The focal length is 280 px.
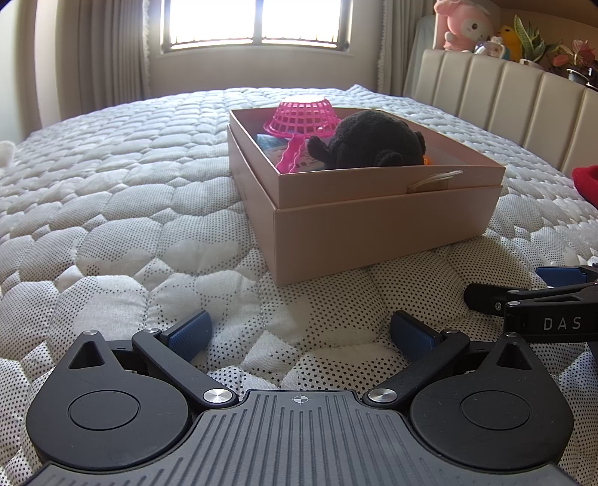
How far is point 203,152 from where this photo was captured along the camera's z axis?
13.71 inches

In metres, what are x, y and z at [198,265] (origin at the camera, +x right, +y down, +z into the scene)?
(-0.065, 0.012, 0.173)

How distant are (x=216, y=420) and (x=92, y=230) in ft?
0.714

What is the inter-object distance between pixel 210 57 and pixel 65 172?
172.7cm

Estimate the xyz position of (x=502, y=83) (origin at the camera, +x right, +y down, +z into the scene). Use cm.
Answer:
(78.1, -63.0, 72.3)

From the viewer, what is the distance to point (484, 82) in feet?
2.646

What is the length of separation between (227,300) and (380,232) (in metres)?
0.095

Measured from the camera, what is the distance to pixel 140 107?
769 millimetres

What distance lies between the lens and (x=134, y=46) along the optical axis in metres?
1.222

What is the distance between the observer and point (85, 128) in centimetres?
57.8

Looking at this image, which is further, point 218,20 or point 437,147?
point 218,20

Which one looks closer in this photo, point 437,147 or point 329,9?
point 437,147

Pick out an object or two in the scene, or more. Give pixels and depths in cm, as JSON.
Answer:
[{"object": "black plush toy", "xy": [369, 140], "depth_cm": 15.2}, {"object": "pink cardboard box", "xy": [373, 224], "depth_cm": 14.9}, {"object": "pink plastic basket", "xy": [302, 113], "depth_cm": 22.6}, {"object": "padded headboard", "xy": [504, 97], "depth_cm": 73.7}]

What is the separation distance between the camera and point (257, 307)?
0.148 meters

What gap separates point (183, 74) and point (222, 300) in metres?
1.992

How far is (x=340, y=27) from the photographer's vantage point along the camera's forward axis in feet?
5.376

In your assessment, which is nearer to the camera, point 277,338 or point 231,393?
point 231,393

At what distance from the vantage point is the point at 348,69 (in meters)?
1.807
